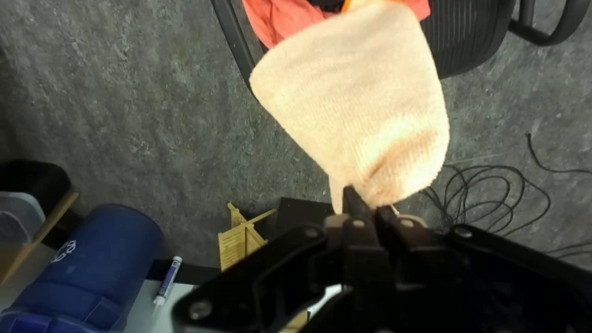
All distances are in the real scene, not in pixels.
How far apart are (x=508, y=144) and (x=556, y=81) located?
304 mm

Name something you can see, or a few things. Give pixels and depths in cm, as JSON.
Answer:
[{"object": "peach cloth", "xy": [360, 92], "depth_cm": 16.1}]

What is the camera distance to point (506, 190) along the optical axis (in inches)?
64.95

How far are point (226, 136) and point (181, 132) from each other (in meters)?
0.229

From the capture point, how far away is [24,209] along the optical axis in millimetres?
1703

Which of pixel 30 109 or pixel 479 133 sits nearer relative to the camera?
pixel 479 133

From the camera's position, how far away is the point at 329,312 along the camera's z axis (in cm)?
8.7

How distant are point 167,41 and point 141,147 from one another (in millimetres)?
643

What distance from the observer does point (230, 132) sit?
1.634 m

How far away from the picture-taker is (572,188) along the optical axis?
1597 millimetres

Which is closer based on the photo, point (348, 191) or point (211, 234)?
point (348, 191)

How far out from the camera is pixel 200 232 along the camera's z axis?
2198 mm

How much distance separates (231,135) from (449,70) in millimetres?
1069

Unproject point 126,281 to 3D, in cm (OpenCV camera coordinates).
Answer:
(-97.7, 65.8, 193.8)

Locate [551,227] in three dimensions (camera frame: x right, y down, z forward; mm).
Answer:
(1341, 318, 1787)

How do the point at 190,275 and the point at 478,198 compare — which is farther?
the point at 190,275

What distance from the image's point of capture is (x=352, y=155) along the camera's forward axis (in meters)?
0.156

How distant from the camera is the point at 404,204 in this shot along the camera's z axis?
178.2 cm
